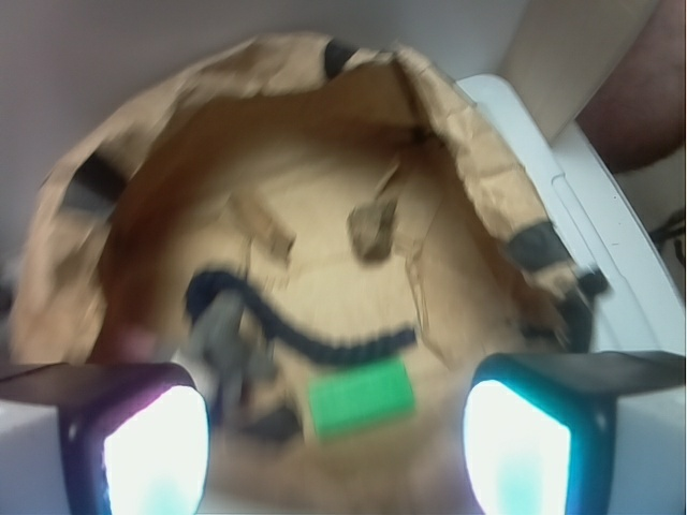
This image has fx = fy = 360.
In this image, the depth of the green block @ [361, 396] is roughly 21 cm.
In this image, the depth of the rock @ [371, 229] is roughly 23 cm.
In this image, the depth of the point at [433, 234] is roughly 25 cm.
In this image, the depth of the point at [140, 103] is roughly 18 cm.
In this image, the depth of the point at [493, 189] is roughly 15 cm.
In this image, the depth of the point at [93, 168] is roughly 17 cm.
